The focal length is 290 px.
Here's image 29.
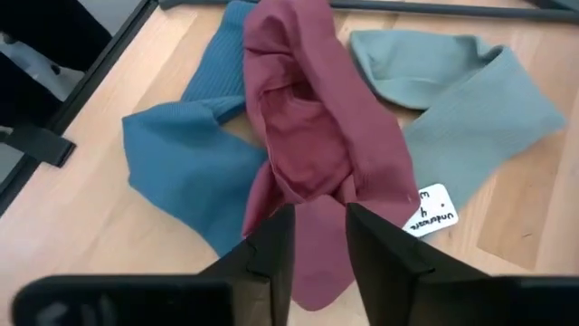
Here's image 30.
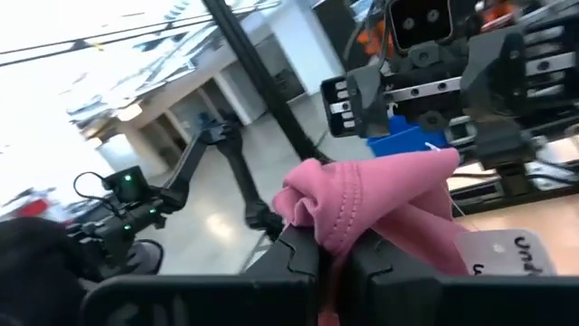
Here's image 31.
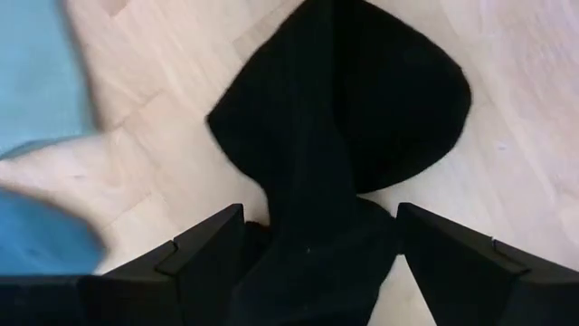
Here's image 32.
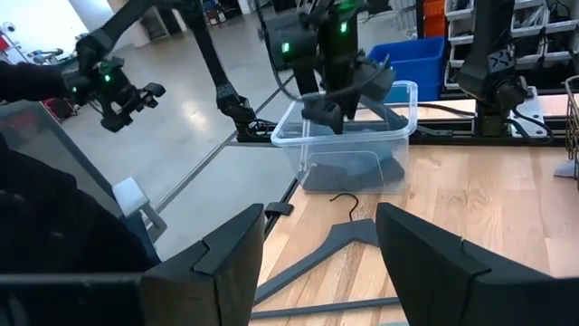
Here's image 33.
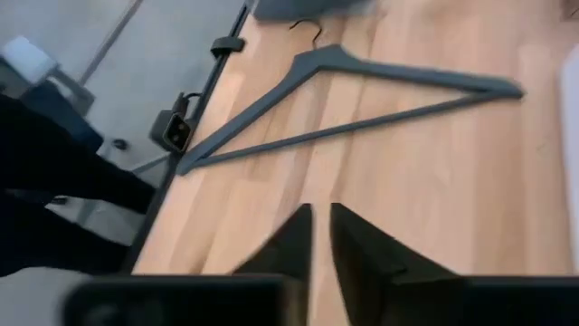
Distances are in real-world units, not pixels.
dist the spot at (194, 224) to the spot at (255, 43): 31.4 cm.
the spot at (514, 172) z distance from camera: 32.1 cm.
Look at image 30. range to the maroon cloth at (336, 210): 8.0 cm.
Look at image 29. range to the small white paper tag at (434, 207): 24.9 cm.
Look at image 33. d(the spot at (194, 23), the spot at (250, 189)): 202.1 cm.
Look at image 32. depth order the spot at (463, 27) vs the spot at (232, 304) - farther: The spot at (463, 27).
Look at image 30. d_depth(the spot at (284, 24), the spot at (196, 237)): 130.3 cm.
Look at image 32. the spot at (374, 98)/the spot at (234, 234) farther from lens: The spot at (374, 98).
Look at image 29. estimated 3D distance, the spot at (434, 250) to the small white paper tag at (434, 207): 20.1 cm.
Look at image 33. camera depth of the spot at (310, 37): 47.7 cm.
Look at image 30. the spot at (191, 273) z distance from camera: 313.1 cm.
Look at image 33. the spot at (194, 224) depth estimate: 37.7 cm.
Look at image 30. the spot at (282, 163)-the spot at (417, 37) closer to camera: The spot at (417, 37).
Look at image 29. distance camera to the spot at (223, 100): 25.0 cm.
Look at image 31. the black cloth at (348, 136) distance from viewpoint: 15.7 cm.
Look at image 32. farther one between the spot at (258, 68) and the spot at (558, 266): The spot at (258, 68).
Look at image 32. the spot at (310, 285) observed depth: 45.8 cm.
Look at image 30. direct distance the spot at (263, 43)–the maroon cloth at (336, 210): 573.8 cm.
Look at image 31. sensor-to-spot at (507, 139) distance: 15.3 cm.
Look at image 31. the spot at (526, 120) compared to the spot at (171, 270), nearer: The spot at (171, 270).
